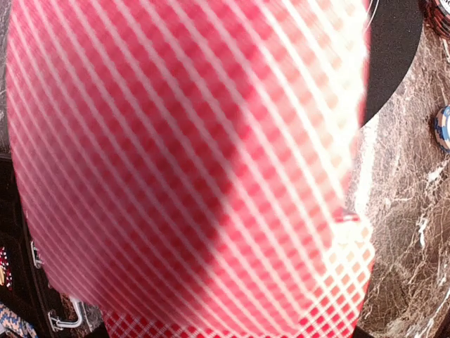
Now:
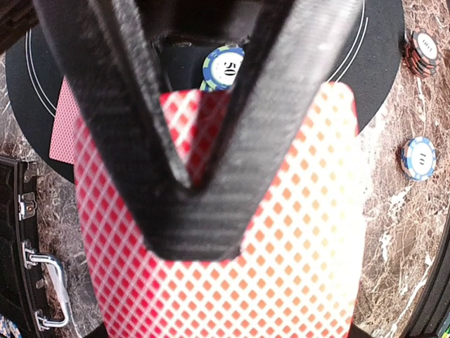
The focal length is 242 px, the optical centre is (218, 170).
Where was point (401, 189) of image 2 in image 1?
[438, 164]
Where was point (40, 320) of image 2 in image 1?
[53, 320]
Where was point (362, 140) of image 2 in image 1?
[391, 109]
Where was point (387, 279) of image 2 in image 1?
[425, 269]
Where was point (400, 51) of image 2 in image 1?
[421, 11]
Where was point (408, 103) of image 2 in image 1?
[437, 67]
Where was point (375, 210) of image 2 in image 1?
[410, 190]
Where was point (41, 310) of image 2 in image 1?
[55, 310]
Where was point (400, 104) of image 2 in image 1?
[428, 68]
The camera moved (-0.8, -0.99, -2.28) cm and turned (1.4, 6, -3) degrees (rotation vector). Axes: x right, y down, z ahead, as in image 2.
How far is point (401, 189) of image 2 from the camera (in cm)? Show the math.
In image 1: (438, 164)
Lens distortion: too large to triangulate
Estimated depth ≈ 18.0 cm
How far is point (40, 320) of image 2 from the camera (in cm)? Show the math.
In image 1: (53, 320)
Lens distortion: too large to triangulate
Estimated depth ≈ 19.6 cm
